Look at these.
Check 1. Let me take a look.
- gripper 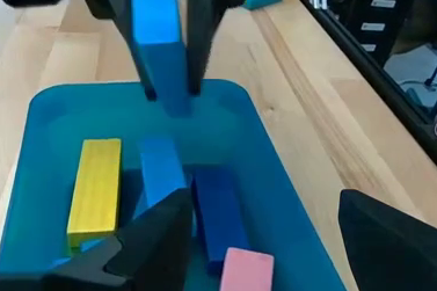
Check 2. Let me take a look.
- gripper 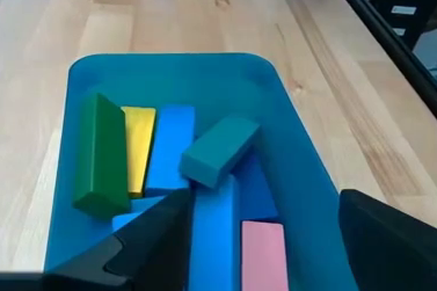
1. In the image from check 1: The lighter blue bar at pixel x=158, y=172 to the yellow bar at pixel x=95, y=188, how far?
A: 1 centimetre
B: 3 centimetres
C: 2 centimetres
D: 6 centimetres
B
